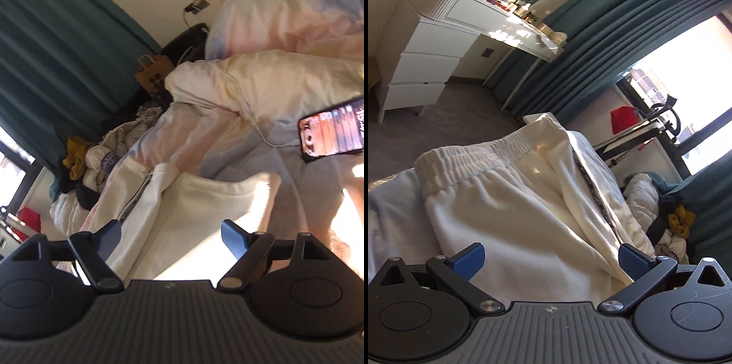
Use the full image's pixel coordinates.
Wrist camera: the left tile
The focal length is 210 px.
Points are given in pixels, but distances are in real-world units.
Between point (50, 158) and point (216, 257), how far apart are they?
1.441m

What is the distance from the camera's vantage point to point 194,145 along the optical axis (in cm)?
45.1

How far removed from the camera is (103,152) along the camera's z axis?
42.56 inches

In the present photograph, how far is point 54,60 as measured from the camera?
1.192 meters

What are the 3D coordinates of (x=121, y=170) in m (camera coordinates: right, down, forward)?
(-0.160, -0.029, 0.542)

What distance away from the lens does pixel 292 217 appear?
243mm

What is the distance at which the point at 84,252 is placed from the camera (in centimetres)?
7.3

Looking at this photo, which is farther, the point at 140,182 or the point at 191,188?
the point at 140,182

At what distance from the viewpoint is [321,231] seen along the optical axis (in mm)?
202

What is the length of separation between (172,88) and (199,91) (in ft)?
0.611

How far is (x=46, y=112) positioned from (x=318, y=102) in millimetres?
1615

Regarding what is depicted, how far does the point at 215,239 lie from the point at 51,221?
5.396 feet

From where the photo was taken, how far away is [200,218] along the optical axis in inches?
12.85

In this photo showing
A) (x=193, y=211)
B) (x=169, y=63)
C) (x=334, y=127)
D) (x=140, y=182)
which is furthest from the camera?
(x=169, y=63)

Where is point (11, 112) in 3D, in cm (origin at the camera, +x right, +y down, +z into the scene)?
(-123.3, -49.5, 106.7)

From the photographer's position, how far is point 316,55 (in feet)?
1.040

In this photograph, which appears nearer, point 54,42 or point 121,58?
point 54,42
